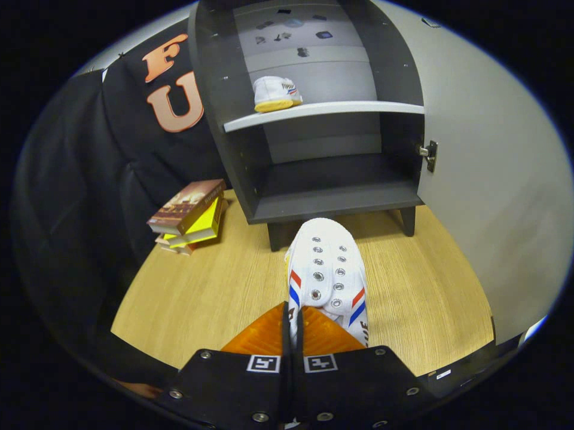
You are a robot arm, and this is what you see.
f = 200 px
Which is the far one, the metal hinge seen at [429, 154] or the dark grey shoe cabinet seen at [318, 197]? dark grey shoe cabinet
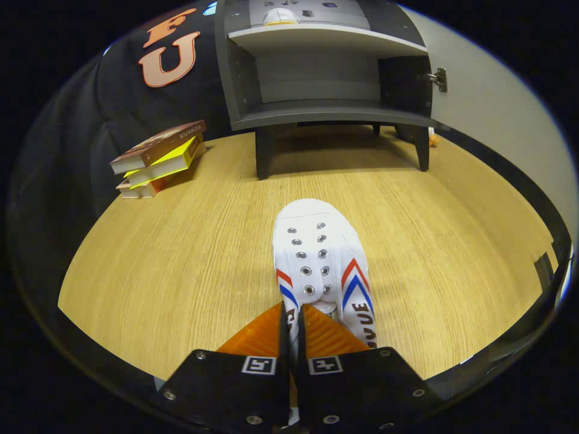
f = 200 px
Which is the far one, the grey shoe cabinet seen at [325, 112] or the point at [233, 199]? point at [233, 199]
